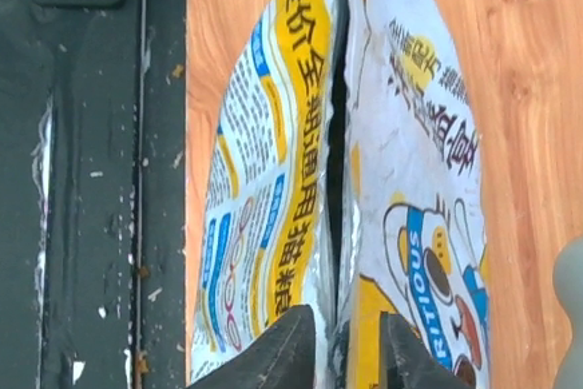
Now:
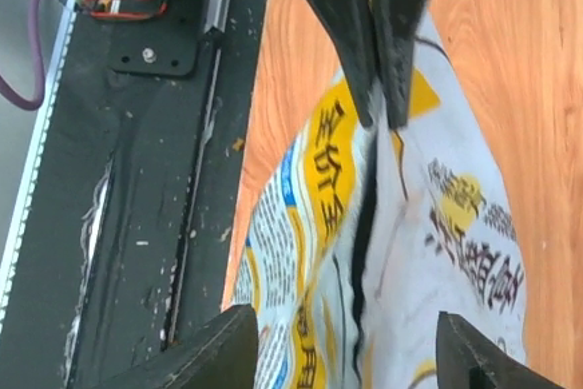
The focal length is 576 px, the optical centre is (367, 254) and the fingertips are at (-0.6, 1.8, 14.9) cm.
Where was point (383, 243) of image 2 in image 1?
[354, 73]
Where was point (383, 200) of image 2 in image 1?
[352, 32]
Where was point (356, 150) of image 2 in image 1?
out of view
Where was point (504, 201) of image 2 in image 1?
[457, 65]
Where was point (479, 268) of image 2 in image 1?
[438, 128]
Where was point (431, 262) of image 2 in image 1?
[393, 100]
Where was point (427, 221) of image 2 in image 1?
[388, 64]
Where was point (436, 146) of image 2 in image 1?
[394, 4]
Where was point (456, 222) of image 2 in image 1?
[416, 81]
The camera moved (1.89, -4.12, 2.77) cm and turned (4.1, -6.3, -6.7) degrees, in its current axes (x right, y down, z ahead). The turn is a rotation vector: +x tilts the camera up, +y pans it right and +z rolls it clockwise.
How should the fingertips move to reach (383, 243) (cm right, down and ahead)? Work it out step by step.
Match in image 1: (354, 73)
Lens distortion: small
Without the rotation = (354, 73) rotated by (-4.1, 6.3, 6.7) degrees = (436, 120)
Disparity in y = 120 - 243 = -123 px
Pixels from centre = 120 - 254 = -134 px
Depth = (focal length * move down - pixels from centre * move ahead) / disparity = (576 * (-4.12) - (-134) * 2.77) / (-123) = (-2373.12 - (-371.18)) / (-123) = -2001.94 / (-123) = 16.3 cm
Right of the camera = (x - centre x) * depth / focal length = (383 - 367) * 16.3 / 576 = 0.5 cm
Down from the camera = (y - centre y) * depth / focal length = (243 - 254) * 16.3 / 576 = -0.3 cm
Offset = (right, down, depth) - fingertips = (0.5, -0.3, 16.3) - (-0.6, 1.8, 14.9) = (1.1, -2.1, 1.4) cm
Would closing now pinch that exact spot? no
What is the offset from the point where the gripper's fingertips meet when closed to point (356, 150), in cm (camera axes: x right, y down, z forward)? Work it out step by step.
Match in image 1: out of view, so can't triangulate
Estimated depth: about 17.9 cm
Right of the camera = (x - centre x) * depth / focal length = (356 - 367) * 17.9 / 576 = -0.3 cm
Down from the camera = (y - centre y) * depth / focal length = (150 - 254) * 17.9 / 576 = -3.2 cm
Offset = (right, down, depth) - fingertips = (-0.3, -3.2, 17.9) - (-0.6, 1.8, 14.9) = (0.3, -5.0, 3.0) cm
Would closing now pinch that exact spot? no
